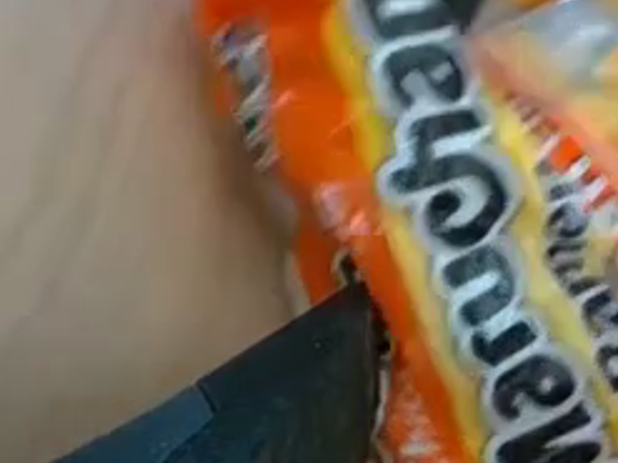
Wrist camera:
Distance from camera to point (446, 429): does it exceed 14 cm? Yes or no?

no

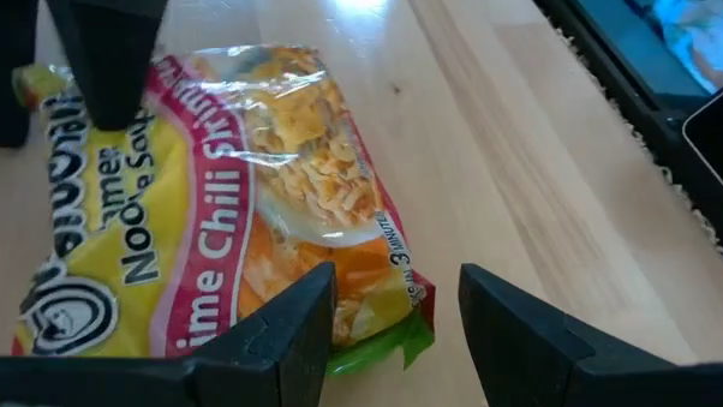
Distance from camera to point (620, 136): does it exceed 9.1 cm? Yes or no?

yes

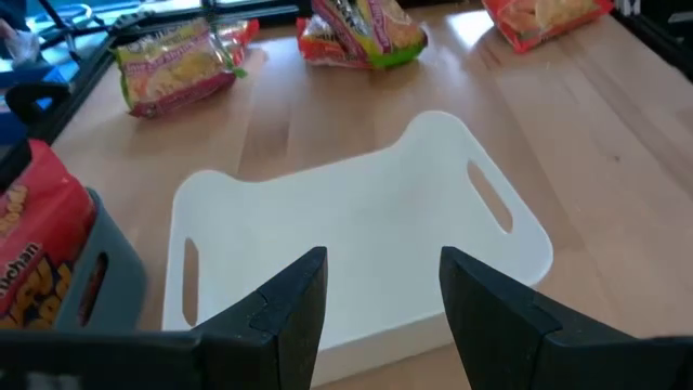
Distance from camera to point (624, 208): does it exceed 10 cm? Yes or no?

yes

